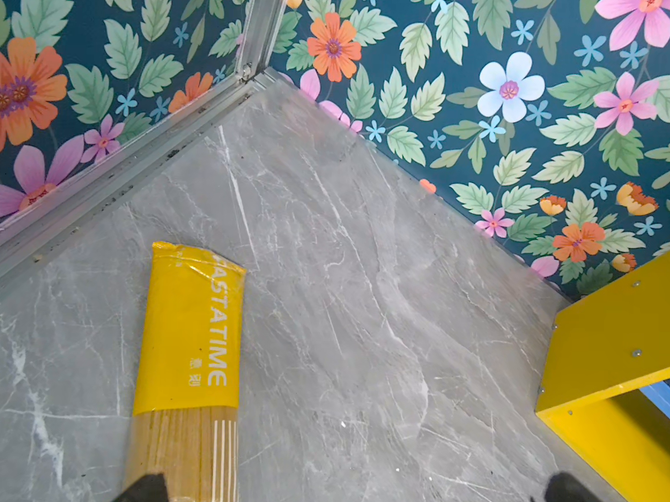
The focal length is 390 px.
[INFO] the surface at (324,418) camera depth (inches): 14.6
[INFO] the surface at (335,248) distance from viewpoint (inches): 19.5
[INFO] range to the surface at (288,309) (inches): 16.6
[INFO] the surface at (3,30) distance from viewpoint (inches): 12.3
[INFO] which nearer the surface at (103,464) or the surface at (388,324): surface at (103,464)
